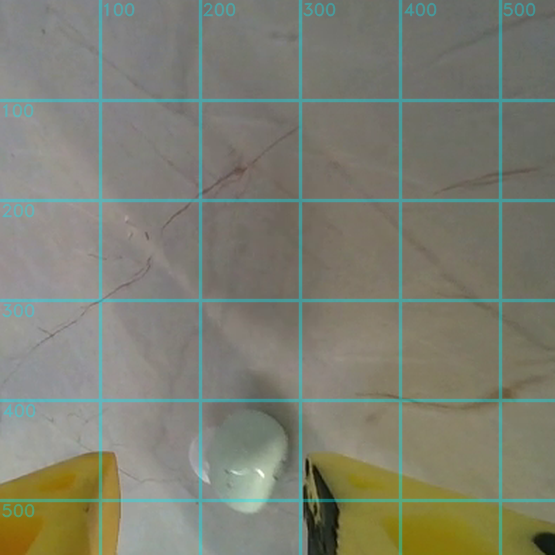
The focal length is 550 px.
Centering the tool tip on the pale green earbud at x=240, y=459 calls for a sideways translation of 0.6 cm right.
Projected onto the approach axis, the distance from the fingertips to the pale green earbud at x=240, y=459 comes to 1.1 cm.
